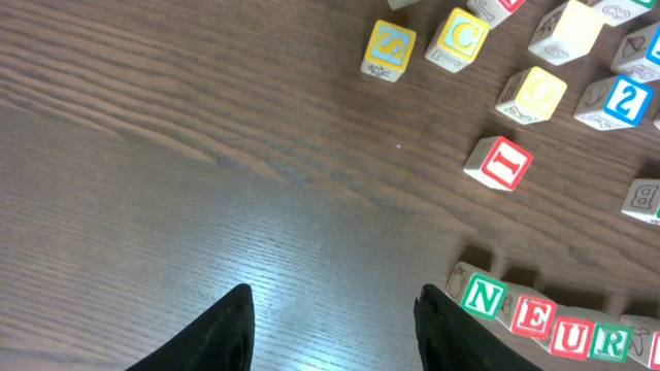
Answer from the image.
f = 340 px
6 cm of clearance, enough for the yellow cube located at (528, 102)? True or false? True.
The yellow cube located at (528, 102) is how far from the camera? It's roughly 240 mm from the lens.
